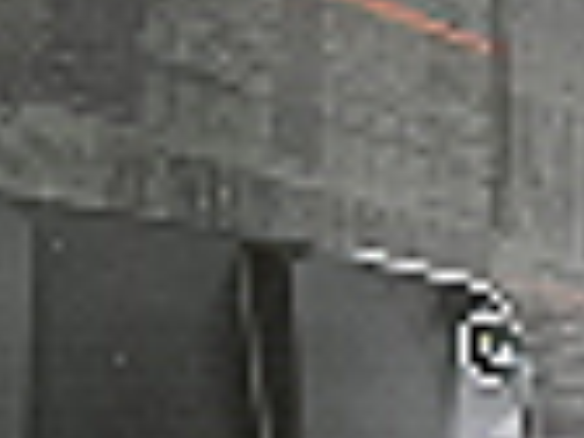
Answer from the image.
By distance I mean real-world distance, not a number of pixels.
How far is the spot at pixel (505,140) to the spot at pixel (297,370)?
0.696 m.
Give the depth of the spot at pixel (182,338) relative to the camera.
0.628 m.
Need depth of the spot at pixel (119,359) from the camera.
0.592 m.
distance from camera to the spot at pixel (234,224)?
0.958 m.
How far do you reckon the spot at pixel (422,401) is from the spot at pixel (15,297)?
0.318 m.
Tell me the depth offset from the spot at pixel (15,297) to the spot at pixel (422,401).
0.174 m.
